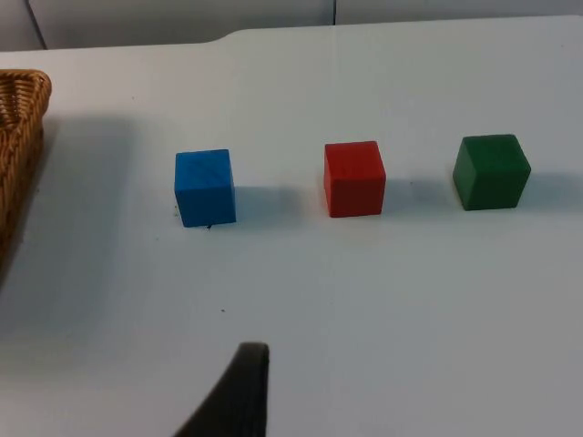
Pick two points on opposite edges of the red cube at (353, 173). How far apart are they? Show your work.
True size: about 6.6 cm
Opposite edges: (352, 142), (356, 215)
Apparent size = sqrt((356 - 352)^2 + (215 - 142)^2) = 73 px
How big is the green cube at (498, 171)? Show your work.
True size: about 7.4 cm
Opposite edges: (452, 174), (531, 170)
Apparent size = sqrt((531 - 452)^2 + (174 - 170)^2) = 79 px
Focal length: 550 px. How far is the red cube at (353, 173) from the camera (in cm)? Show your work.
Depth = focal length * true size / apparent size = 550 * 6.6 / 73 = 49.7 cm
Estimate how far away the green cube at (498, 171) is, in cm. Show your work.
Depth = focal length * true size / apparent size = 550 * 7.4 / 79 = 51.5 cm
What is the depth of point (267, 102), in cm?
63.0
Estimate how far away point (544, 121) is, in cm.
59.3
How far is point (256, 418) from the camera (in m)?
0.087
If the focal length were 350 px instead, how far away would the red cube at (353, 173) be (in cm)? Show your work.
Depth = focal length * true size / apparent size = 350 * 6.6 / 73 = 31.6 cm
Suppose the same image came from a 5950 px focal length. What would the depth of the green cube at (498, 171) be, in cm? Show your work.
Depth = focal length * true size / apparent size = 5950 * 7.4 / 79 = 557.3 cm
